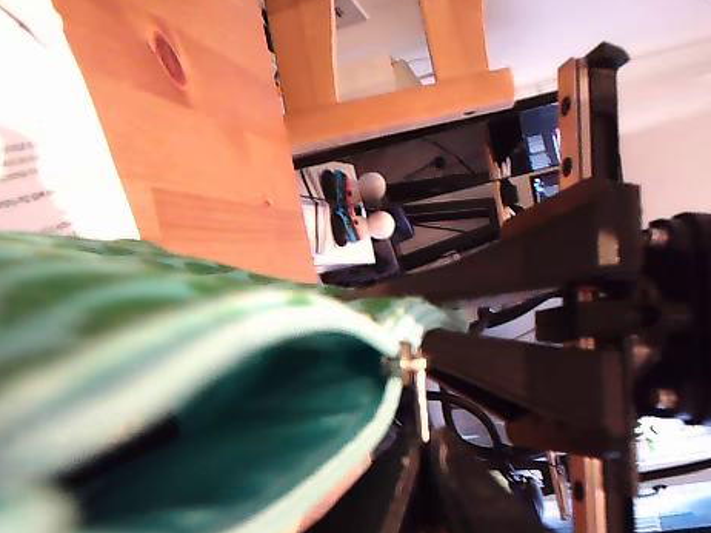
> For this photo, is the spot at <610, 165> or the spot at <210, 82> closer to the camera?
the spot at <610, 165>
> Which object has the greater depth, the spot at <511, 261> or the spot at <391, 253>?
the spot at <391, 253>
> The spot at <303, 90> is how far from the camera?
0.617 metres
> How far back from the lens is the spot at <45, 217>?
0.258 metres
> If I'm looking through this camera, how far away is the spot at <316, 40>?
0.622 metres
